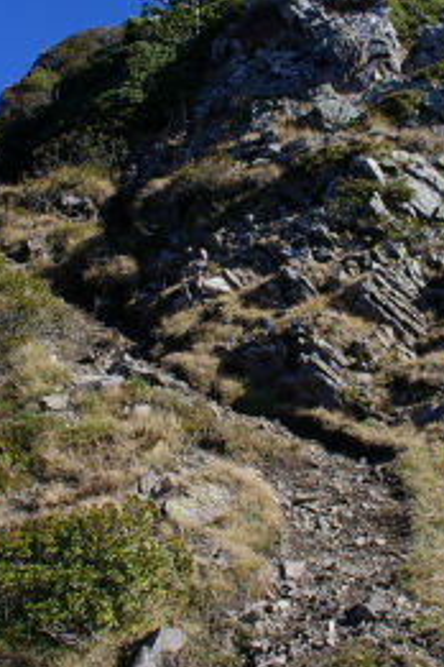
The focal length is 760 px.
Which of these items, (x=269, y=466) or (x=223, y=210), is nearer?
(x=269, y=466)

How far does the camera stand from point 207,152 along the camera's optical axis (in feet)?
99.8

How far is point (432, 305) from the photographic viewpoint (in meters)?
21.2

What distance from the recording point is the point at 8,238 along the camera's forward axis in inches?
1121

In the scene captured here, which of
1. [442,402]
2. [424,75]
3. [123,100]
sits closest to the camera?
[442,402]

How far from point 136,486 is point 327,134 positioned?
60.7 feet

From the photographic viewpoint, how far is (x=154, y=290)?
959 inches

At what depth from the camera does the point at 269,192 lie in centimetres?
2549

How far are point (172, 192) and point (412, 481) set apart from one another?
15.9 m

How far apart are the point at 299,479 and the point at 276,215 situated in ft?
36.4

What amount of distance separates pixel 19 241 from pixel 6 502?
649 inches

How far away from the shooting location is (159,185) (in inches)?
1144

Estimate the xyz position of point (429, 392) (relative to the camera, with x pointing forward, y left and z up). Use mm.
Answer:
(18256, -5055, -1394)

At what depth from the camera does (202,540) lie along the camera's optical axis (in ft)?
41.0

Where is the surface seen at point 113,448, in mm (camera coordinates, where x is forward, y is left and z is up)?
(14749, 1915, -2016)

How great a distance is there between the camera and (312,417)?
17.9m

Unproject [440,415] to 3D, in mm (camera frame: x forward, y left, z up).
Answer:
(17505, -5077, -1864)

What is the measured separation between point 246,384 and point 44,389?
4.87 metres

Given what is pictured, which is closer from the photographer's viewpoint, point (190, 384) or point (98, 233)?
point (190, 384)

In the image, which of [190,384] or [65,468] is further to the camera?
[190,384]

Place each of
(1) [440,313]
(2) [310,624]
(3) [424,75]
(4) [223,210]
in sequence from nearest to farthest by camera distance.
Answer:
(2) [310,624]
(1) [440,313]
(4) [223,210]
(3) [424,75]

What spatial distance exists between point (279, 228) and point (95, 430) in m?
10.8

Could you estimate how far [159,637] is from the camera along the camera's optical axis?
1030 cm
